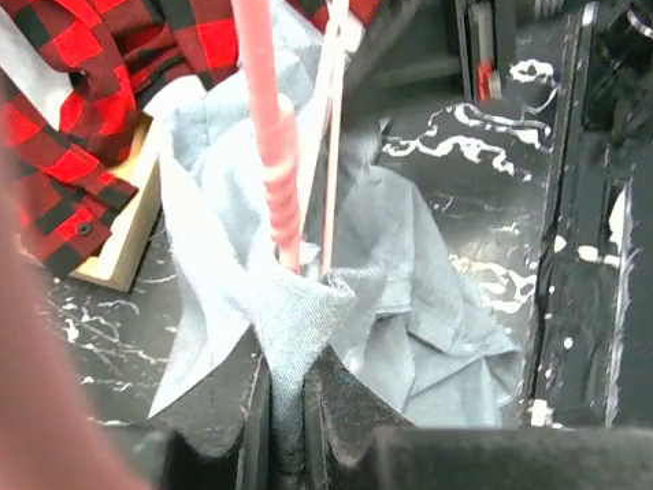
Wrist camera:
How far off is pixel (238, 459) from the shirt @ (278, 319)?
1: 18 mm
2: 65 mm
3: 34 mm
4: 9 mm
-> 3
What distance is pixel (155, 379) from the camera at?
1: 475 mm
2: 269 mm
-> 1
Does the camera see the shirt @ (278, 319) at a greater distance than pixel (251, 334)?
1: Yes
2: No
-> 2
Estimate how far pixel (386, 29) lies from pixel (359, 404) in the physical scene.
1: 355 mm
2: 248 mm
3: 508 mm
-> 2
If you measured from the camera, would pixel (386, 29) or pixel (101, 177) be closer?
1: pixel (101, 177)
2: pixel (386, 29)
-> 2
